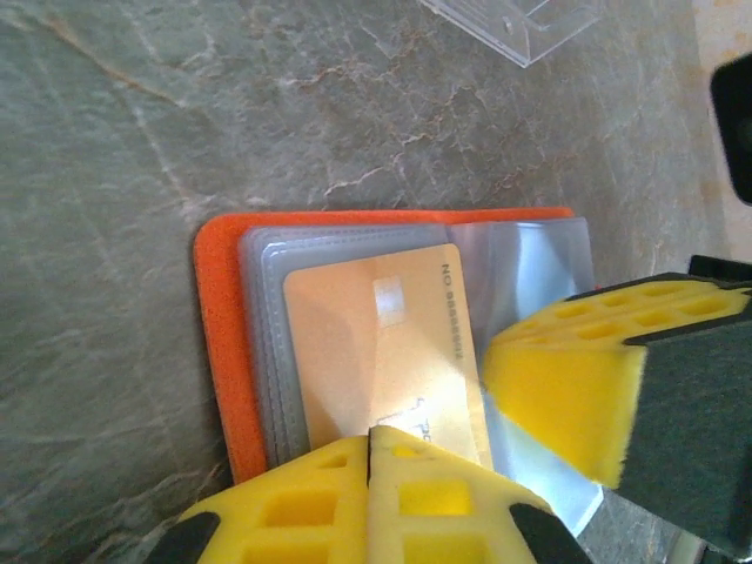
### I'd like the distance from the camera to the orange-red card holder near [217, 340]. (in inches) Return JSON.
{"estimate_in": 3.3}

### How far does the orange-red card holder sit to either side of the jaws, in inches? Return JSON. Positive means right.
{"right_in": -1.1}

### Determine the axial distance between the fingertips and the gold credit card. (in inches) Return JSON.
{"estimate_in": 0.5}

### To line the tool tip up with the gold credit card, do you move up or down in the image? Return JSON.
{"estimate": "up"}

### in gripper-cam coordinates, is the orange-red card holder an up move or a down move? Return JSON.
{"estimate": "up"}

